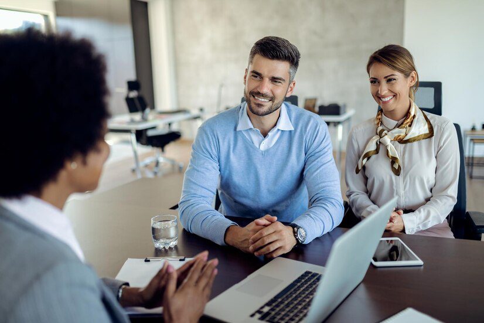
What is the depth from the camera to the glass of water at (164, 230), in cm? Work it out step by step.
Edge pixels: (164, 214), (164, 250)
Actual size across the view ≈ 11.3 cm
Size in pixels = 250 - 214 = 36 px
Focal length ≈ 400 px
Distance = focal length × actual size / size in pixels = 400 × 11.3 / 36 = 125.6 cm
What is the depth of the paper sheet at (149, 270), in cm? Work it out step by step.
Edge pixels: (115, 278), (193, 258)
Actual size across the view ≈ 22.5 cm
Size in pixels = √((193 - 115)² + (278 - 258)²) = 81 px
Distance = focal length × actual size / size in pixels = 400 × 22.5 / 81 = 111.1 cm
